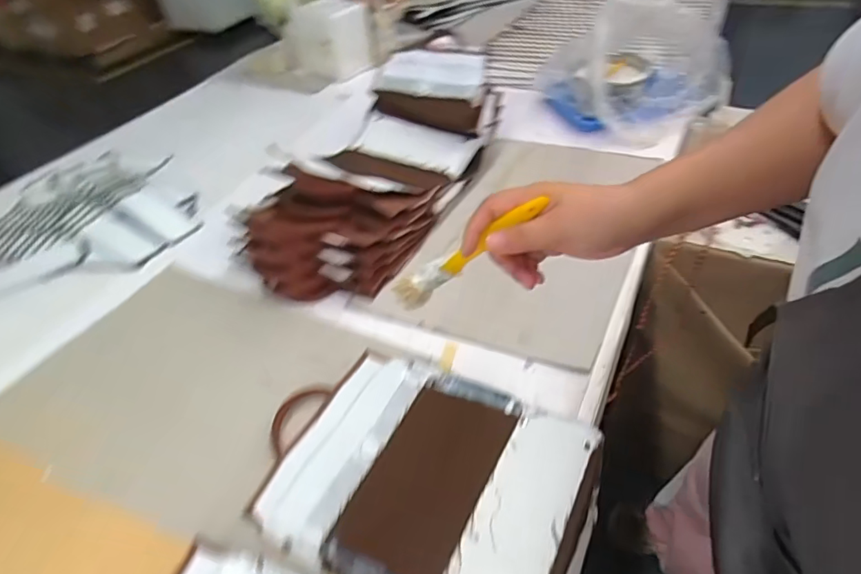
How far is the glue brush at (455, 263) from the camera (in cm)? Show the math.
Edge pixels: (398, 302), (541, 196)
Physical span parallel to the image plane ≈ 14.4 cm
Span in pixels = √((541 − 398)² + (302 − 196)²) = 178 px
Focal length ≈ 530 px
Distance = focal length × physical span ÷ span in pixels = 530 × 14.4 ÷ 178 = 42.9 cm
